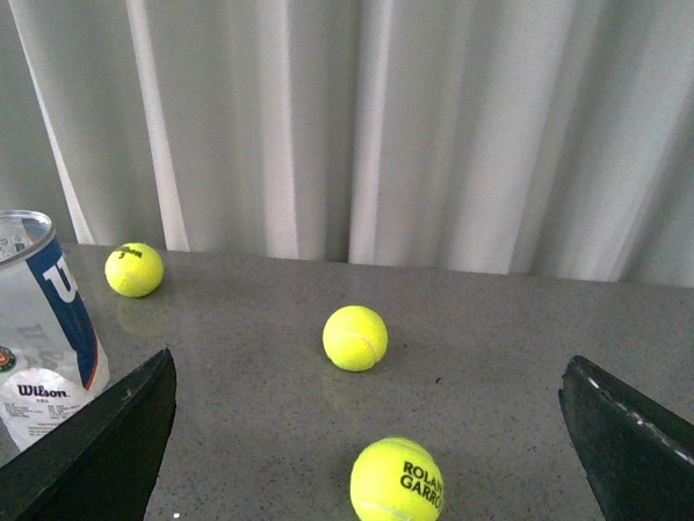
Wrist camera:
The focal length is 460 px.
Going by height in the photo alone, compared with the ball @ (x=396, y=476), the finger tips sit higher.
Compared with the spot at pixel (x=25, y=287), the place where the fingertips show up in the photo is lower.
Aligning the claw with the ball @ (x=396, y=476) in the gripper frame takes 42 mm to the right and 218 mm down.
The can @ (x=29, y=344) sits 301 mm from the camera.
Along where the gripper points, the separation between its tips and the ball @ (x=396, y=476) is 126 mm.
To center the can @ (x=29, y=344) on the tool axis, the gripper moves 201 mm to the left and 128 mm down.
